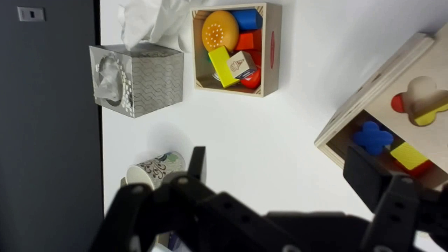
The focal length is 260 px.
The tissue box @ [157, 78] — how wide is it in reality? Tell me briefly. For the tissue box @ [157, 78], the width is 165 millimeters.
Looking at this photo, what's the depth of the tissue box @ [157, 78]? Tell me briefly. From the lens, the tissue box @ [157, 78] is about 467 millimeters away.
